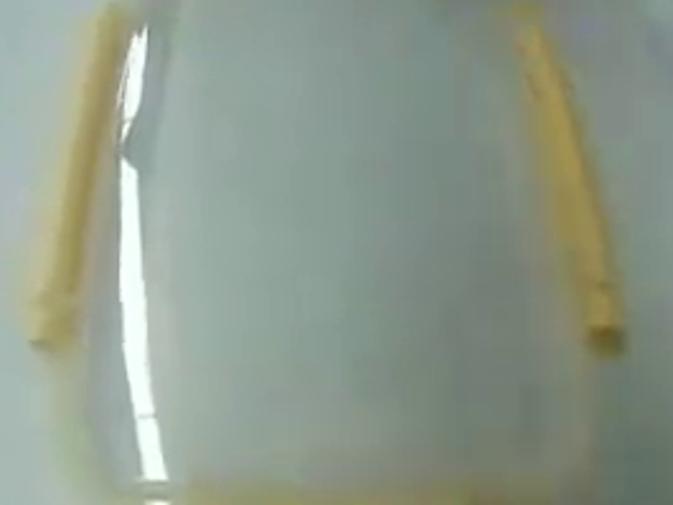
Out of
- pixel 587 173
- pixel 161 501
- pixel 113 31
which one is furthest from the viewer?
pixel 113 31

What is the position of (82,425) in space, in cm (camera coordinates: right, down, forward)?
(-6.6, 4.4, 12.3)

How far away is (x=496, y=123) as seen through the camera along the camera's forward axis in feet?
0.512

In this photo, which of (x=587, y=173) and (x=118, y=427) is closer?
(x=118, y=427)

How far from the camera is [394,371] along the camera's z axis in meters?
0.129

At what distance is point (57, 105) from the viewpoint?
16.0cm

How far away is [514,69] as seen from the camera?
164mm

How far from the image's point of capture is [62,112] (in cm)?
15.8

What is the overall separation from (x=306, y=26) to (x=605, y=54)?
0.355 feet

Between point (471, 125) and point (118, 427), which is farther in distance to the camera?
point (471, 125)

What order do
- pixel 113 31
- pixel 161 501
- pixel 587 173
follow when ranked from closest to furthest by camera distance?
1. pixel 161 501
2. pixel 587 173
3. pixel 113 31

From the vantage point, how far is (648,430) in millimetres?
123

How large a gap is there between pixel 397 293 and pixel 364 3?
0.105 m

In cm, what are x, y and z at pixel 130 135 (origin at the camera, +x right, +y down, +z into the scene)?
(-6.3, -3.7, 15.4)

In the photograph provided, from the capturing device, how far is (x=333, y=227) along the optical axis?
0.469 ft

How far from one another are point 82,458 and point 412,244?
0.104 metres

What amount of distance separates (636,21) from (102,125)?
20.3 centimetres

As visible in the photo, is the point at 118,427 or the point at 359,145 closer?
the point at 118,427

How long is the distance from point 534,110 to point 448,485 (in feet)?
0.376

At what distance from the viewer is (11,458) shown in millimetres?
119

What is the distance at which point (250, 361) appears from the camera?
0.130 m

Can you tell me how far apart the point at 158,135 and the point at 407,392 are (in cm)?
10.3

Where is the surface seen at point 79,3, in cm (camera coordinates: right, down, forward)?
(-10.0, -10.1, 17.8)
